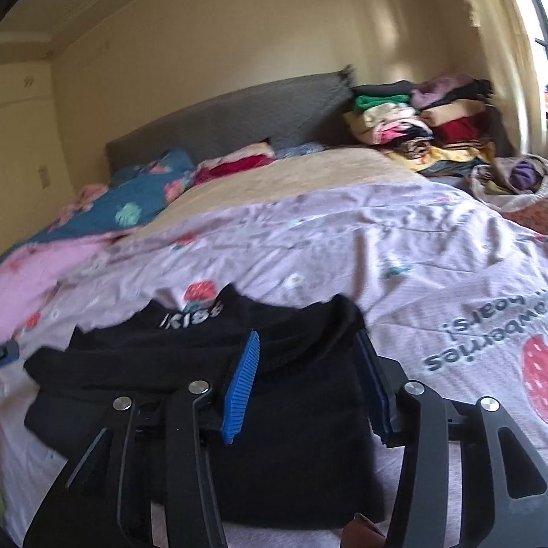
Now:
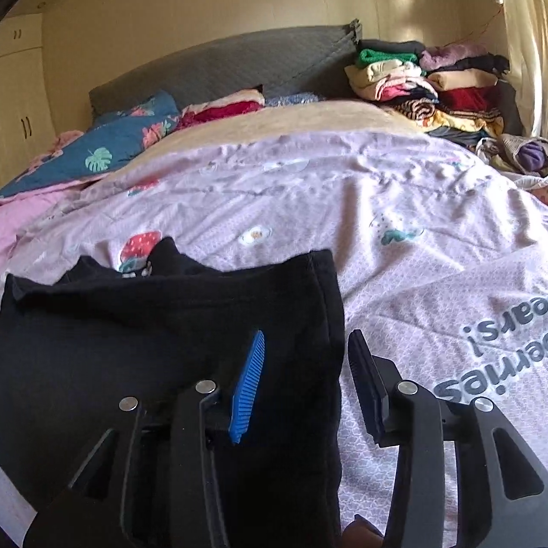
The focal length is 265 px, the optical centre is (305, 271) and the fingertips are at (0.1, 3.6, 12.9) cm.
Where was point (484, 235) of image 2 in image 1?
[461, 261]
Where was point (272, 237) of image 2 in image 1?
[307, 281]
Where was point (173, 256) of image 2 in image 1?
[237, 297]
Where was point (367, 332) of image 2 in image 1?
[378, 333]
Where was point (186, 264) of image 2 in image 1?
[248, 303]
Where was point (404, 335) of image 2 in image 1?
[402, 333]
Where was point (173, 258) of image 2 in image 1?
[238, 299]
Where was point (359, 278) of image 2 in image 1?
[371, 301]
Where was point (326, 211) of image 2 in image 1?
[344, 258]
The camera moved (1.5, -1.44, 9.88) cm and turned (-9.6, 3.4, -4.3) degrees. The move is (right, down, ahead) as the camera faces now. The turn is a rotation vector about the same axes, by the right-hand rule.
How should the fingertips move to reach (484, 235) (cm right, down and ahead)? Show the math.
Same point in image 1: (461, 261)
Lens distortion: too large to triangulate
Depth ≈ 21.8 cm
Right of the camera ≈ 17.8 cm
Down from the camera ≈ -3.6 cm
From the fingertips = (right, down, depth) − fingertips = (17.8, -3.6, 21.8) − (0.1, 3.6, 12.9) = (17.7, -7.2, 8.9) cm
Between the fingers? no
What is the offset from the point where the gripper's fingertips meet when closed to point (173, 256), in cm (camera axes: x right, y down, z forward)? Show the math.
Same point in image 1: (237, 297)
Lens distortion: too large to triangulate
Depth ≈ 21.0 cm
Right of the camera ≈ -11.5 cm
Down from the camera ≈ -1.3 cm
From the fingertips = (right, down, depth) − fingertips = (-11.5, -1.3, 21.0) − (0.1, 3.6, 12.9) = (-11.6, -4.9, 8.1) cm
Between the fingers? no
